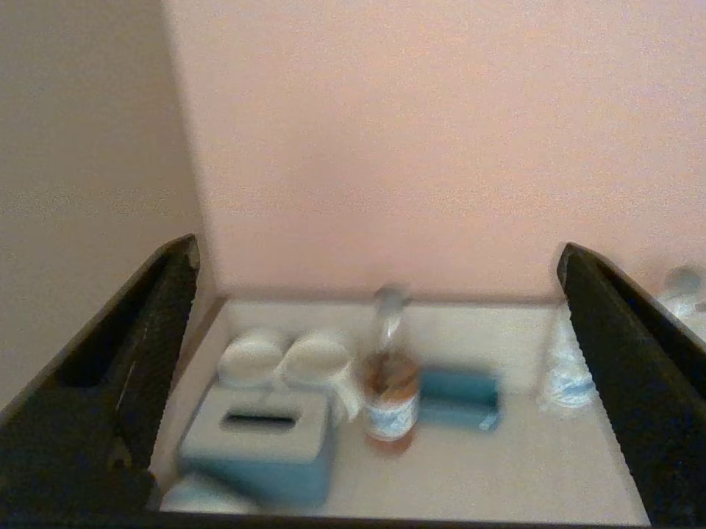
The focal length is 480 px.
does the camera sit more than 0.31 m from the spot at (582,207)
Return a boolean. True
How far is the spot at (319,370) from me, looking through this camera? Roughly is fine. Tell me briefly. Maybe 0.63 m.
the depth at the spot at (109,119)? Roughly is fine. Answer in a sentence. The camera is 0.40 m from the spot at (109,119).
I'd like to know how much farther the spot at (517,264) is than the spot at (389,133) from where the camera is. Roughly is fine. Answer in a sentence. It's 0.08 m farther away.
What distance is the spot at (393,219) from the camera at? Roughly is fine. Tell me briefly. Around 0.60 m.
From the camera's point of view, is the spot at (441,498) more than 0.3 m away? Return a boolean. True
